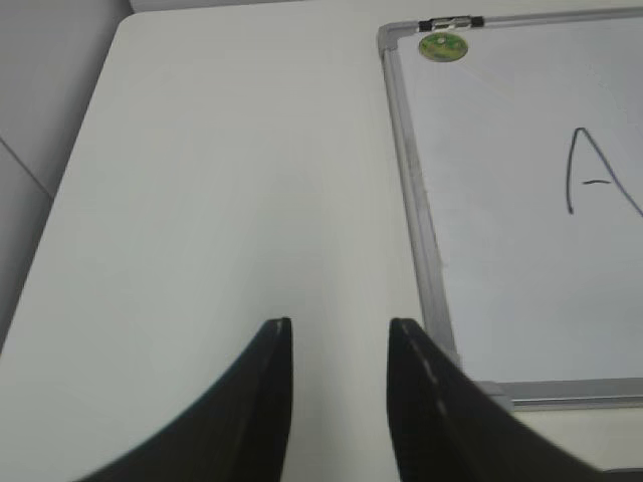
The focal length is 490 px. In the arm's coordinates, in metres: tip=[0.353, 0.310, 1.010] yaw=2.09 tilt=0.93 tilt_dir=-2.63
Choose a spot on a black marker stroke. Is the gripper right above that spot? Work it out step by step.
Black marker stroke: at (579, 130)
Spot straight below the gripper: (321, 477)
Gap right in the image ≈ 0.241 m
Gap up in the image ≈ 0.303 m
Image right, in the arm's axes = (cos(yaw), sin(yaw)) = (cos(2.09), sin(2.09)) = (-0.496, 0.868)
Image up, in the arm's axes = (-sin(yaw), cos(yaw)) = (-0.868, -0.496)
Move = gap right * image right + gap up * image up = 0.241 * (-0.496, 0.868) + 0.303 * (-0.868, -0.496) = (-0.383, 0.059) m
New position = tip + move = (0.353, 0.310) + (-0.383, 0.059) = (-0.030, 0.369) m
Distance to move = sqrt((-0.383)^2 + 0.059^2) = 0.388 m
Lined up (within 0.02 m)? 0.388 >= 0.02, so no
